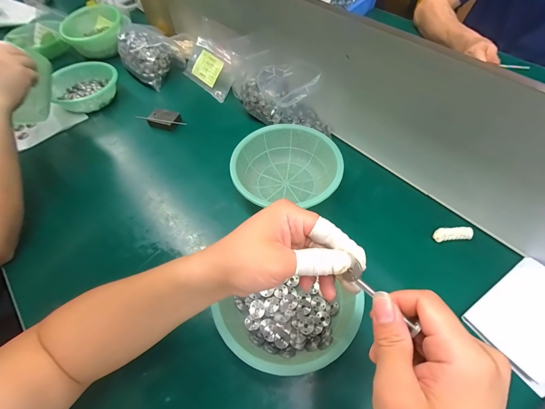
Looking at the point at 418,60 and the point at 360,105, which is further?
the point at 360,105

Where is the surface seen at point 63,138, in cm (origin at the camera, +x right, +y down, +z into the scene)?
(-45.6, -14.3, 59.9)

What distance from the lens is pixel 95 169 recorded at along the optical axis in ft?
1.87

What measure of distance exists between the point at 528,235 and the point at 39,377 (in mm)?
644

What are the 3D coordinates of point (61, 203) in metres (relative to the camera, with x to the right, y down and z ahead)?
(-0.423, -0.001, 0.547)

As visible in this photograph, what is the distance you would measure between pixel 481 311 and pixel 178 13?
1.02 m

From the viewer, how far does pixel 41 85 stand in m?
0.48

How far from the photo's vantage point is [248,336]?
36.1 cm

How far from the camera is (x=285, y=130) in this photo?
0.53 m

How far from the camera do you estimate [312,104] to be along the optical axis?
0.58 m

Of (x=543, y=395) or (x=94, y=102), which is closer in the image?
(x=543, y=395)

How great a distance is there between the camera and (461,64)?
45.1 centimetres

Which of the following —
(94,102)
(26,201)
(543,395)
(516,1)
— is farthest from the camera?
(516,1)

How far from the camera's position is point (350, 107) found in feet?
1.80

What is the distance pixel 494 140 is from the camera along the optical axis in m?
0.45

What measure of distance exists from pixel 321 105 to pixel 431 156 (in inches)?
9.22

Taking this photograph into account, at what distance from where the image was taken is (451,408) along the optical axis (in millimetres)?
149

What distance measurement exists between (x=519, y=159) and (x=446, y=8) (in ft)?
1.86

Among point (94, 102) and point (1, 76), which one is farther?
point (94, 102)

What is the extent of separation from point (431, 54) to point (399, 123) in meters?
0.12

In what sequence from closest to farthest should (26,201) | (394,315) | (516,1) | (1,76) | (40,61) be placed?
(394,315), (1,76), (26,201), (40,61), (516,1)

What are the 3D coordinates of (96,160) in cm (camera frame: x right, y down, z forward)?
(-36.8, -9.2, 57.2)

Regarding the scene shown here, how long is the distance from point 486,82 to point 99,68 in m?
0.87
